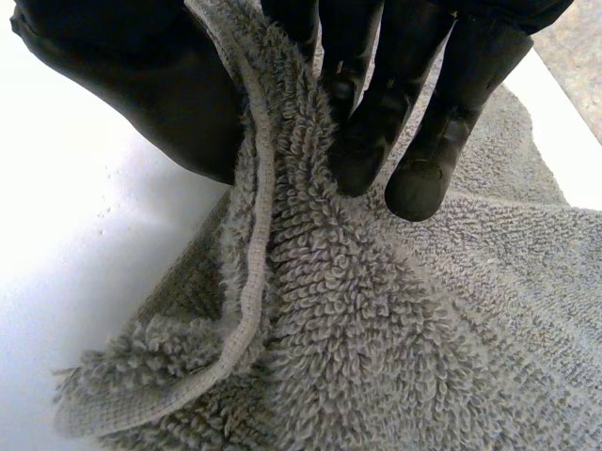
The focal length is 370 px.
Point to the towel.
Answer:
(376,329)

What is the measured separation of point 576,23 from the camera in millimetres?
589

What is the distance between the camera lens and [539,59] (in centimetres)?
60.1

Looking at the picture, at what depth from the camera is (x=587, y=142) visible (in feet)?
1.645
